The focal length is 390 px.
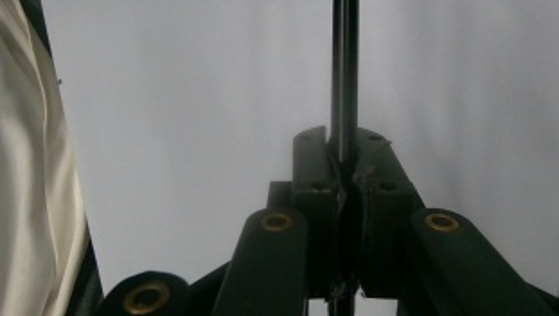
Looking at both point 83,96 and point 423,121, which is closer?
point 423,121

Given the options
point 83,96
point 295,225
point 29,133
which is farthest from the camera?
point 29,133

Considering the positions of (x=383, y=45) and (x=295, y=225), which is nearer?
(x=295, y=225)

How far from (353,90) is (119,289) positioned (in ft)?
0.214

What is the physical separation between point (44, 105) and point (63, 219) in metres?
0.069

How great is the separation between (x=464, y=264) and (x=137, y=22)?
0.618 feet

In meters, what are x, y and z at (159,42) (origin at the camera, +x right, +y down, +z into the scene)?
(-0.059, -0.057, 0.191)

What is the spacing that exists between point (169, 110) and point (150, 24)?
48 mm

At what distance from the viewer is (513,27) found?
15.2 centimetres

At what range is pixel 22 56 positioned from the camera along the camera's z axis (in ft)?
0.821

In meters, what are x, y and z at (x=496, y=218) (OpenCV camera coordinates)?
(0.081, 0.022, 0.142)

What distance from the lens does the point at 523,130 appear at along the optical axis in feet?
0.475

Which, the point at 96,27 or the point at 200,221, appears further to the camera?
the point at 96,27

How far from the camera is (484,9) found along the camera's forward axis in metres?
0.156

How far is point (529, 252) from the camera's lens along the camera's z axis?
13.8 centimetres

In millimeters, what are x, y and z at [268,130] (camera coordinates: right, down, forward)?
(-4, -12, 170)

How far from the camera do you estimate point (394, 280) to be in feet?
0.261

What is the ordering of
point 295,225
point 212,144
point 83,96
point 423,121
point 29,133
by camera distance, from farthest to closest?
point 29,133 → point 83,96 → point 212,144 → point 423,121 → point 295,225

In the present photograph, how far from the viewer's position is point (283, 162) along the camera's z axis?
16.6 cm

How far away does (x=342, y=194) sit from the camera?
0.087 meters

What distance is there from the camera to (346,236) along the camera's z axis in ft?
0.285

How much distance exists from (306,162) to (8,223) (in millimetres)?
196

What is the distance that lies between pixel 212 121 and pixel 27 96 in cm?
13.0
